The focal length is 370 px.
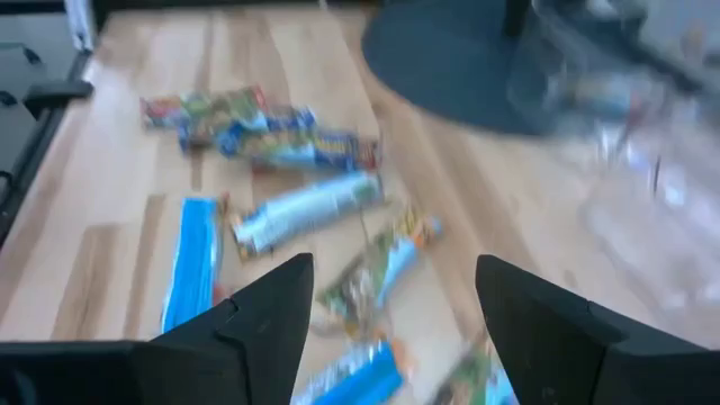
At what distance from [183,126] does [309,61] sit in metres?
0.188

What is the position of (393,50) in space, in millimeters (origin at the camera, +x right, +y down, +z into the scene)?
(43, -210, 496)

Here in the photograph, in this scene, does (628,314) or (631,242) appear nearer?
(628,314)

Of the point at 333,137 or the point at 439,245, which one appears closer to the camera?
the point at 439,245

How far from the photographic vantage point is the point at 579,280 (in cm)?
28.5

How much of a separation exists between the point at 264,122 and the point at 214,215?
0.364 feet

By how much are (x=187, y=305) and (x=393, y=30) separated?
0.461 m

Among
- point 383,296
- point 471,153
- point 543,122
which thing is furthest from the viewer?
point 543,122

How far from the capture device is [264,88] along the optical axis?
43.0 centimetres

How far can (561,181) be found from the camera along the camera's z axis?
354 mm

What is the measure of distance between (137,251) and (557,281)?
1.072 feet

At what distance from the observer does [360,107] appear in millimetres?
414

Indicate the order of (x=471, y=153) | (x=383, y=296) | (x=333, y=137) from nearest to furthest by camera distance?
1. (x=383, y=296)
2. (x=333, y=137)
3. (x=471, y=153)

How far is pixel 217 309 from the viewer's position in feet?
0.228

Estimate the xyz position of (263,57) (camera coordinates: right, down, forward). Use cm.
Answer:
(-12.7, -19.1, 47.5)

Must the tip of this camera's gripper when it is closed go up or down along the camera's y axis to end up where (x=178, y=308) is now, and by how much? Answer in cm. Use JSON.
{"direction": "down", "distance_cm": 4.8}

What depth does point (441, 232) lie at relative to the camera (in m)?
0.309

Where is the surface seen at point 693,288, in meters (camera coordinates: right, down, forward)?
(0.260, 0.066, 0.285)

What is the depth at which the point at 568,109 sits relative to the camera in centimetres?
42.7

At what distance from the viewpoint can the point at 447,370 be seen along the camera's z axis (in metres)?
0.238

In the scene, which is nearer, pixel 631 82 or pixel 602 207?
pixel 602 207

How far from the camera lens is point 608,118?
419mm

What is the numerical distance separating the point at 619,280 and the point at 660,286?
3.1 centimetres

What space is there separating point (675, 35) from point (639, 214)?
0.329 m

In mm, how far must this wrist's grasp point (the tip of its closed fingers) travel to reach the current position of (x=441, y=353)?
163

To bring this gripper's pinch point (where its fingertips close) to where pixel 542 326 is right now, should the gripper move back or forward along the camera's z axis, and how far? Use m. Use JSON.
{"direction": "back", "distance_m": 0.035}

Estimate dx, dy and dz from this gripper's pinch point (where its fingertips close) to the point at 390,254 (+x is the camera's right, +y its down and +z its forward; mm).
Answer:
(11, 18, 163)
